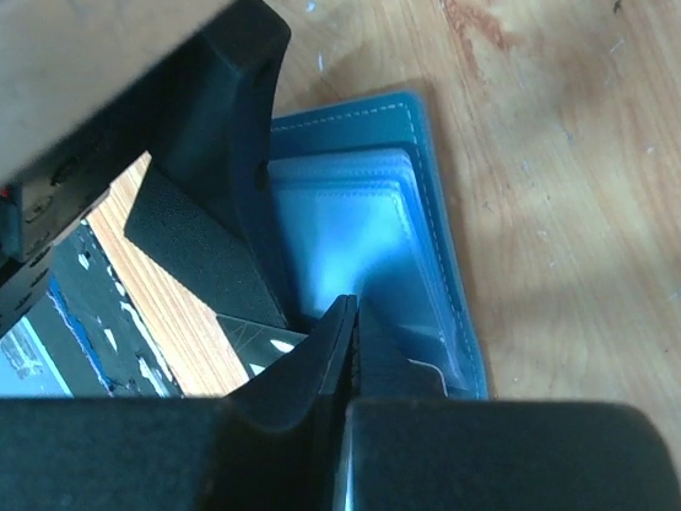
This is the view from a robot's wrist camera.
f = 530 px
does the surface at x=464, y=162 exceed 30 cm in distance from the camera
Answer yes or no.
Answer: No
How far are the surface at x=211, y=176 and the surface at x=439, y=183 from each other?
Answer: Approx. 5.5 cm
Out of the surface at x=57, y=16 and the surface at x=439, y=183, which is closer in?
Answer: The surface at x=57, y=16
